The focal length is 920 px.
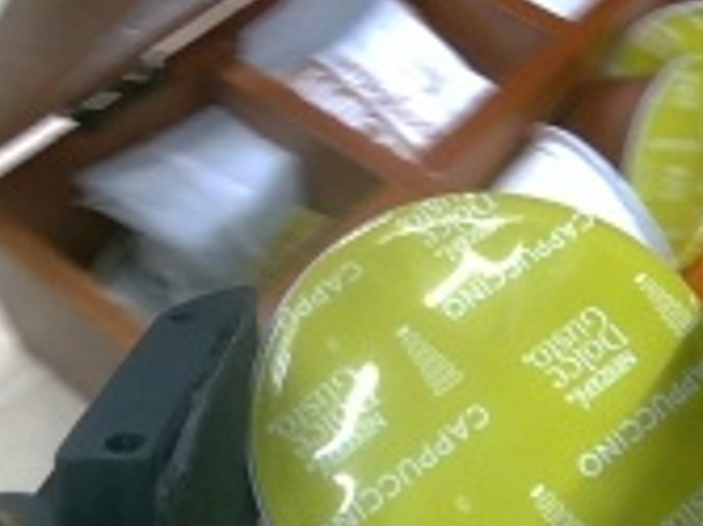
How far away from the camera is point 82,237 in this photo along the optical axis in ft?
0.66

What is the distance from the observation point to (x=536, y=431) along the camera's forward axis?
84 mm

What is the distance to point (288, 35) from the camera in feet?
0.73

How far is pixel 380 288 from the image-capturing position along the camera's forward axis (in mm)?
91

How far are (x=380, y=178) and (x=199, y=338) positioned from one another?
0.347ft

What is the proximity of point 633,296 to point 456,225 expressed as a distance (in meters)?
0.02

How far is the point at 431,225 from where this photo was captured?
9.3 cm

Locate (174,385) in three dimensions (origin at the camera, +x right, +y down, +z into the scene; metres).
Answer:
(-0.015, 0.011, 0.081)

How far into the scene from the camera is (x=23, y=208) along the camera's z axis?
0.19 meters

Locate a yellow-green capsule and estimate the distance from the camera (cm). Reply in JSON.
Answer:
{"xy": [498, 435], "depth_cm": 8.4}

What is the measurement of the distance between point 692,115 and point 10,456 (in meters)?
0.18

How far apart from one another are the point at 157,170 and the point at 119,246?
2.0 centimetres

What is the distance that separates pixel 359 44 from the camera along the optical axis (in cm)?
23.1

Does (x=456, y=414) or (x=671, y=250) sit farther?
(x=671, y=250)

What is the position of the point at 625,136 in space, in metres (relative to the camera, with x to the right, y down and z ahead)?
(0.064, -0.029, 0.212)

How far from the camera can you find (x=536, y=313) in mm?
88

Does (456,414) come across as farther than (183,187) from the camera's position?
No
